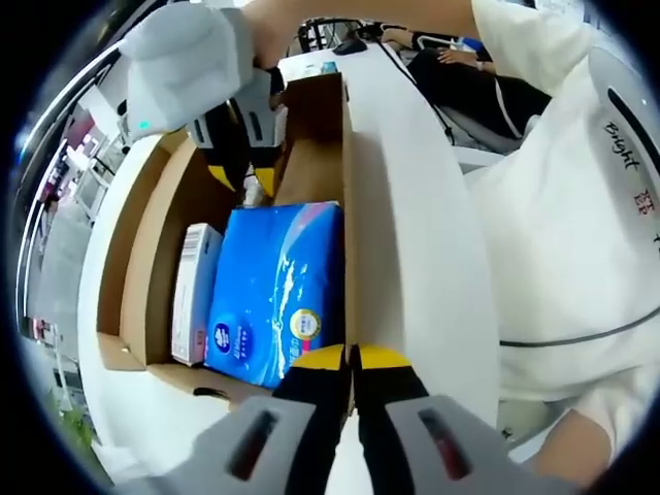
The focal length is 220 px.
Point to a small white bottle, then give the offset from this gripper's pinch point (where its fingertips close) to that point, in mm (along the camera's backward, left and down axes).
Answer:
[254, 191], offset (-108, 103, -120)

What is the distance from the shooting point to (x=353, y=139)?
0.26 meters

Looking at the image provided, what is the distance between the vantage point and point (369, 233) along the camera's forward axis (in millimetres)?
210

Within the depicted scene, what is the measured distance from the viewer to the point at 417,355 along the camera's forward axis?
0.537ft

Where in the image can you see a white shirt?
(578, 207)

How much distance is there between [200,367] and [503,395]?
0.976 ft

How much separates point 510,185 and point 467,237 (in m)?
0.09

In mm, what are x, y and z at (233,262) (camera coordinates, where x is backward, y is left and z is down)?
(-153, 86, 9)

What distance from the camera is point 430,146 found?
0.24 meters

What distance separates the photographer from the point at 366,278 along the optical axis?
0.20 meters

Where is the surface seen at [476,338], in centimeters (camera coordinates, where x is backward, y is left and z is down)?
(-15.8, -11.9, 7.9)

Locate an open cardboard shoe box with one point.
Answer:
[156,257]

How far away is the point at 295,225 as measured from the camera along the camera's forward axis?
155 mm

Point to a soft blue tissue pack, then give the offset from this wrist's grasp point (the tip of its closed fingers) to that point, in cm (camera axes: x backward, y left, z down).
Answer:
(273,289), offset (-1.5, 4.5, -2.5)

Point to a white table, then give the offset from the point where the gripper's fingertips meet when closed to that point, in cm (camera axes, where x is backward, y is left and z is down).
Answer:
(413, 207), offset (-8.8, -7.2, -9.5)

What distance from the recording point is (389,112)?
0.28 meters

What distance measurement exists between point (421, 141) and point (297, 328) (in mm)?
258

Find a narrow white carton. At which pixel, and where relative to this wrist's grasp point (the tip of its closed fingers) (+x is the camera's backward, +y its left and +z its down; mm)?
(194, 294), offset (-18, 119, -15)

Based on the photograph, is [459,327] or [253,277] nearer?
[253,277]

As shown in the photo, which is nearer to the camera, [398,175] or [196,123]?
[196,123]

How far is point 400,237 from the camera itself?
0.20 metres

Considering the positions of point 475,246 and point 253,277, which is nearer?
point 253,277
